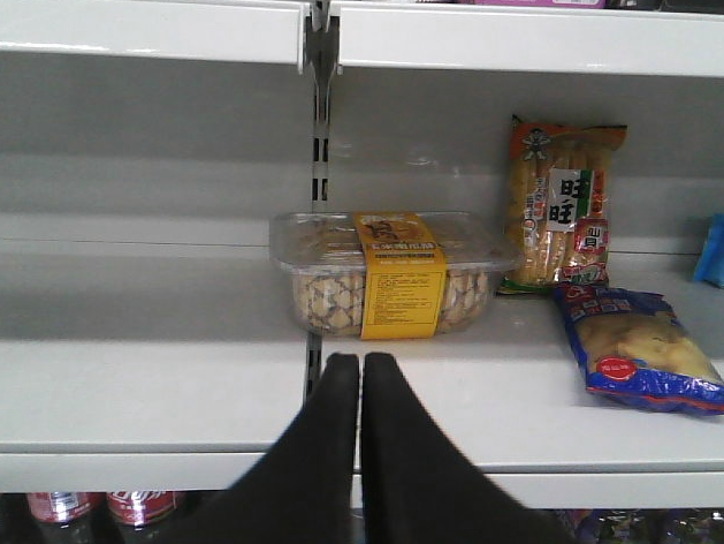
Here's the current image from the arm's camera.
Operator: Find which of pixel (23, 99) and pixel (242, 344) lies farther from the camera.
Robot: pixel (23, 99)
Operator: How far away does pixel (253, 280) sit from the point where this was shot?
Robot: 680 millimetres
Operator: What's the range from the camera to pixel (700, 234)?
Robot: 753 millimetres
